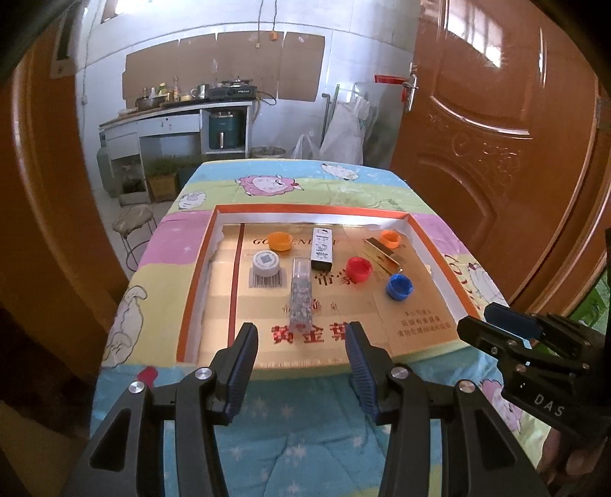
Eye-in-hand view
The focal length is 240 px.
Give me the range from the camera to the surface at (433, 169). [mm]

734 millimetres

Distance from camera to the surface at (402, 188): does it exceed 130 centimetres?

nope

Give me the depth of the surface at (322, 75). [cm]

149.6 centimetres

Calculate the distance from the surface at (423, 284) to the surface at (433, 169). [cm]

69.0 centimetres

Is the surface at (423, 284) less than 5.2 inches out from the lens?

nope

